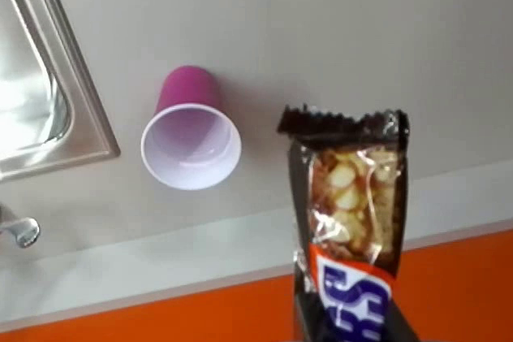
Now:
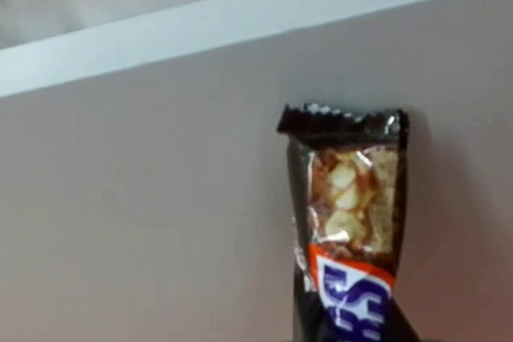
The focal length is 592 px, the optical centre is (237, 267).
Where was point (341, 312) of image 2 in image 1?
moved
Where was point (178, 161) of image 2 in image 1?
out of view
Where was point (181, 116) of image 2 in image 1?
out of view
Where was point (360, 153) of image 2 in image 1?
moved
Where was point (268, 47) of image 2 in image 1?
out of view
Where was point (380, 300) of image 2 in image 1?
on the gripper
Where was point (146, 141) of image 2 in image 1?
out of view
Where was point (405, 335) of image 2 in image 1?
on the gripper
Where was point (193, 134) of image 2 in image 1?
out of view
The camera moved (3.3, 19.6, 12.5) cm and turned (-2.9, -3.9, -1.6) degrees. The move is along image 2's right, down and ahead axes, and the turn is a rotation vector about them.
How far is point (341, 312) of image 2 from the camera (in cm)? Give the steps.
Match in image 1: it moved, so can't triangulate
Depth by eye ≈ 14.8 cm
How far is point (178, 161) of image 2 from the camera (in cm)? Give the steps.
Match in image 1: out of view, so can't triangulate
Depth by eye ≈ 16.7 cm
